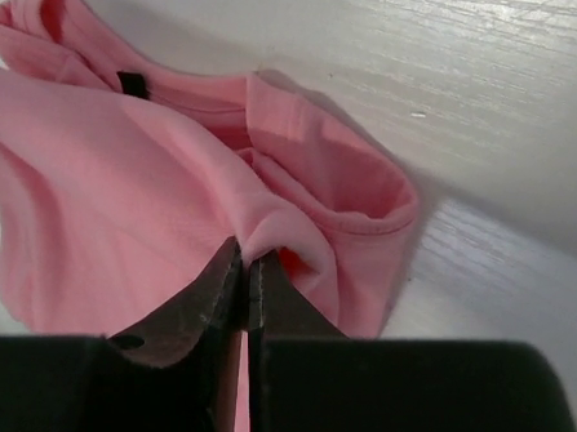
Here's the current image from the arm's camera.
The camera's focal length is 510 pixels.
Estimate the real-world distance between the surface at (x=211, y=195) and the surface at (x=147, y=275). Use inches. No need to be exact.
3
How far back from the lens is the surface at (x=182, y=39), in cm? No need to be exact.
20
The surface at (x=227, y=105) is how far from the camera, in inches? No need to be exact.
8
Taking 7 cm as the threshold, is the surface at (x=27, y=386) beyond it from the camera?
no
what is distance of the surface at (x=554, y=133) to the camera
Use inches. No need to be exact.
5
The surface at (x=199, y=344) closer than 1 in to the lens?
no
